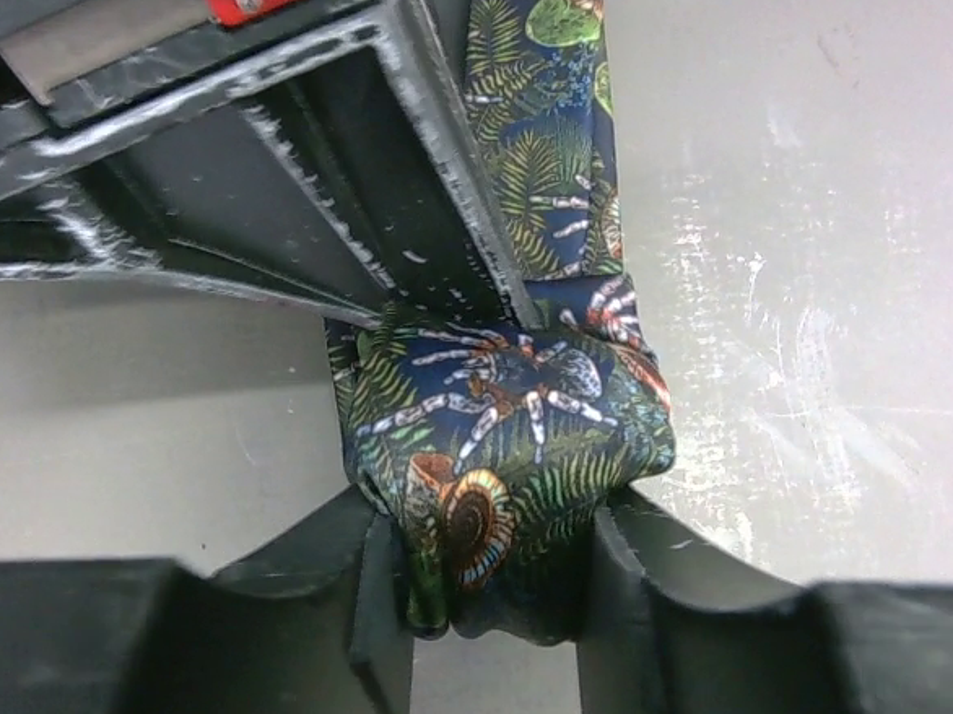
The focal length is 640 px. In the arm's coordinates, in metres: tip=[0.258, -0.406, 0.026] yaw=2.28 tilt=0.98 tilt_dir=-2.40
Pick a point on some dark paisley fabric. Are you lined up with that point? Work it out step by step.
Dark paisley fabric: at (490, 433)
Going straight down, the gripper lands at: (497, 451)
Error right in the image ~ 0.002 m
Error up in the image ~ 0.004 m
Image right, in the arm's axes = (cos(yaw), sin(yaw)) = (cos(2.28), sin(2.28)) = (-0.651, 0.759)
Image up, in the arm's axes = (-sin(yaw), cos(yaw)) = (-0.759, -0.651)
Move = error right * image right + error up * image up = 0.002 * (-0.651, 0.759) + 0.004 * (-0.759, -0.651) = (-0.004, -0.001) m
Goal = tip + move = (0.258, -0.406) + (-0.004, -0.001) = (0.254, -0.407) m
Distance to move = sqrt((-0.004)**2 + (-0.001)**2) = 0.004 m
Lined up (within 0.02 m)? 0.004 < 0.02, so yes
